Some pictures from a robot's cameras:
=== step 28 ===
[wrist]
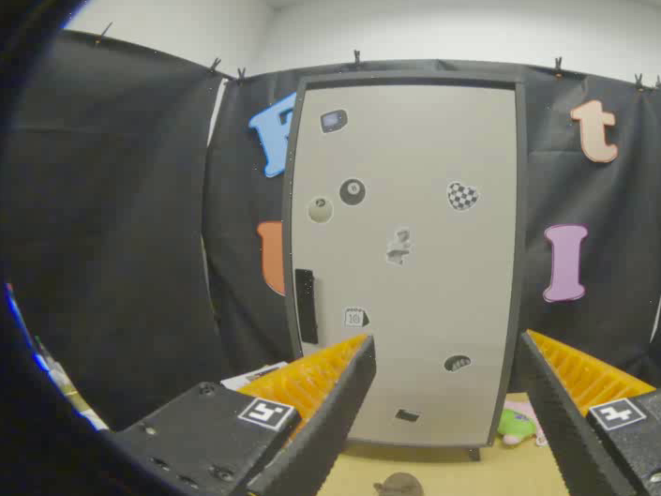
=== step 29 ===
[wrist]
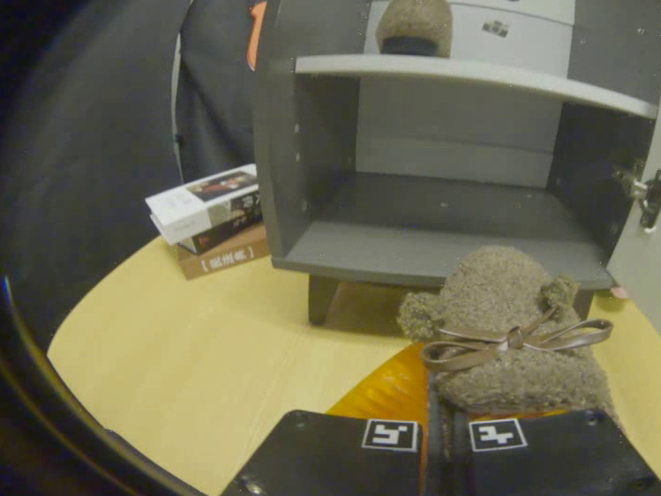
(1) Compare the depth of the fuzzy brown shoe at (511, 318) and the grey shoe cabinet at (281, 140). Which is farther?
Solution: the grey shoe cabinet
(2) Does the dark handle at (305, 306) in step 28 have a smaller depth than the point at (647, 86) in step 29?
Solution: no
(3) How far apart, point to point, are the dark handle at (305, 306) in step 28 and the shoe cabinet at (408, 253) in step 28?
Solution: 19.8 cm
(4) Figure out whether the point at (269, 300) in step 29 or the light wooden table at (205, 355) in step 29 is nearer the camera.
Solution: the light wooden table at (205, 355) in step 29
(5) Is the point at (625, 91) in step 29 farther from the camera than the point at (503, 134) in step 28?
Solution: no
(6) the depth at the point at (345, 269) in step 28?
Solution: 47.9 cm
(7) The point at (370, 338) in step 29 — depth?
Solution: 36.1 cm
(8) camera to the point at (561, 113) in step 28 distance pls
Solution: 76.2 cm
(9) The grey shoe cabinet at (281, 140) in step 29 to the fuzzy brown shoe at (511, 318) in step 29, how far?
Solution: 25.0 cm
